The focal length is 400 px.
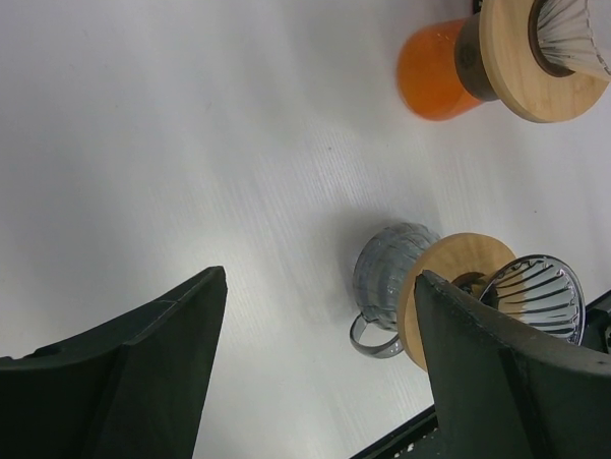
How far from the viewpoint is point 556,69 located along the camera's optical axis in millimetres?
263

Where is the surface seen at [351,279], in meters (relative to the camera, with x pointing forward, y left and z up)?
(0.394, -0.045, -0.049)

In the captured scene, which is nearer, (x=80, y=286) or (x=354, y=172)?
(x=80, y=286)

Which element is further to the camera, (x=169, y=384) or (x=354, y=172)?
(x=354, y=172)

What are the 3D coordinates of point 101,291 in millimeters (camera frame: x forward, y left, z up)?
(320, 164, -50)

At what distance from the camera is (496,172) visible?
0.435m

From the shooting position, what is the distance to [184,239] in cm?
33.6

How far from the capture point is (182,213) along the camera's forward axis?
13.09 inches

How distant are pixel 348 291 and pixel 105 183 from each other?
23.6cm

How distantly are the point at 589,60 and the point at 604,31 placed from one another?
0.077ft

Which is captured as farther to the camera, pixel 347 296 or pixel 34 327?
pixel 347 296

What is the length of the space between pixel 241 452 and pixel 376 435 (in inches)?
5.86

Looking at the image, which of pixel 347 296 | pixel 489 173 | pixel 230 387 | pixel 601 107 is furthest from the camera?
pixel 601 107

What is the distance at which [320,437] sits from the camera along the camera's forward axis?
1.335ft

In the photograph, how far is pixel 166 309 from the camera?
10.2 centimetres

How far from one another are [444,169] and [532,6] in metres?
0.181

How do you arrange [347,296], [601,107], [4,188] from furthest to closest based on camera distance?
[601,107]
[347,296]
[4,188]

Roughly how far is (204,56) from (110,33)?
6.9cm

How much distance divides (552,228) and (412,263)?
0.261m

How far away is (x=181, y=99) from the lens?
0.320 m

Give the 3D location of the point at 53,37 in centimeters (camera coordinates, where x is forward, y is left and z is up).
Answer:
(28.7, 18.1, 13.8)

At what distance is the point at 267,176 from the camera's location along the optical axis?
1.155 ft

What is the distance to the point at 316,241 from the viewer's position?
0.376 metres
